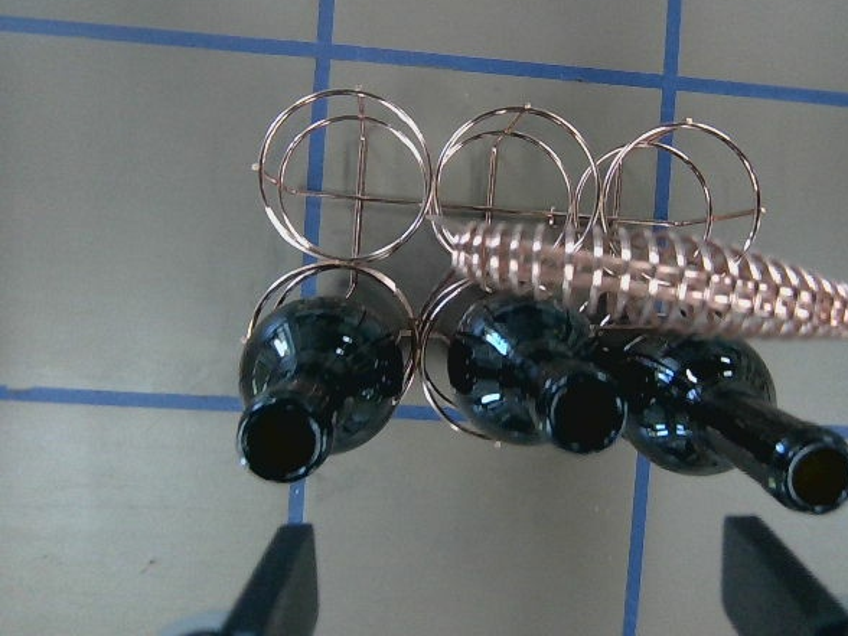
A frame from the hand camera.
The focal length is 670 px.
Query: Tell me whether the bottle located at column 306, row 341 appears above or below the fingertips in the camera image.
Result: above
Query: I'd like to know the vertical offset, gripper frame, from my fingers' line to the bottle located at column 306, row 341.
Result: 27 mm up
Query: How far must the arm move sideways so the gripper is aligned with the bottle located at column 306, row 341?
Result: 77 mm left
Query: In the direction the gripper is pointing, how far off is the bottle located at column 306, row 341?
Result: 117 mm
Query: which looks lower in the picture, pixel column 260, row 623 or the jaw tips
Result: pixel column 260, row 623
